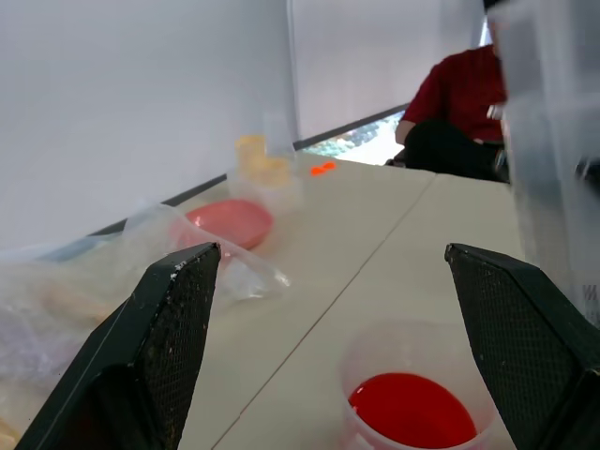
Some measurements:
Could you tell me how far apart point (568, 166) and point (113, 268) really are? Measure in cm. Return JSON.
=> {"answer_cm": 45}
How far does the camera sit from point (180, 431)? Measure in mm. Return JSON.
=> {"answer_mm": 72}
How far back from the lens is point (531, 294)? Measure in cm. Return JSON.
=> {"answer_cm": 7}
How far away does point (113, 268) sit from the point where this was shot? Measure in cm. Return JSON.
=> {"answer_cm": 44}
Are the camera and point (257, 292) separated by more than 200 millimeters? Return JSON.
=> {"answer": true}
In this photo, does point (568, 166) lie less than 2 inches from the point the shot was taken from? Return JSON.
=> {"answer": false}
